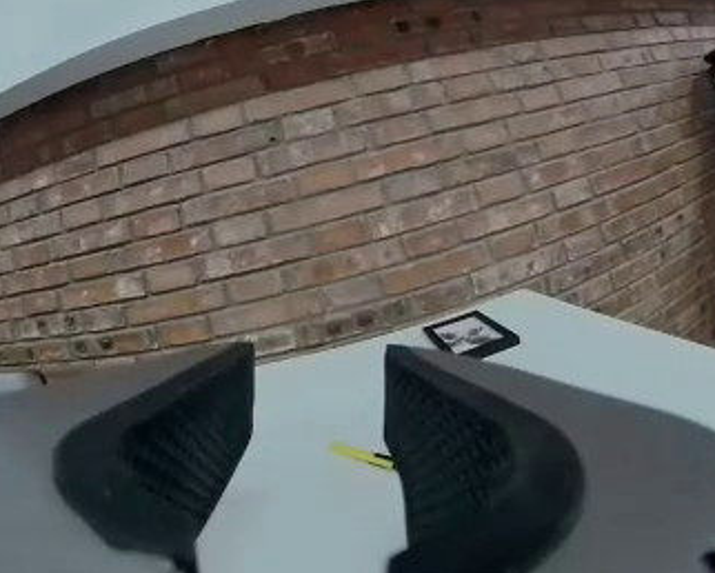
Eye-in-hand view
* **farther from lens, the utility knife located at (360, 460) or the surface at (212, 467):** the utility knife located at (360, 460)
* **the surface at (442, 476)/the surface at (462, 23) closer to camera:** the surface at (442, 476)
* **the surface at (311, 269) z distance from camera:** 65.9 cm
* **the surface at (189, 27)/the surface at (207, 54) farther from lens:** the surface at (207, 54)
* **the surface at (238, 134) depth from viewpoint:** 59.6 cm
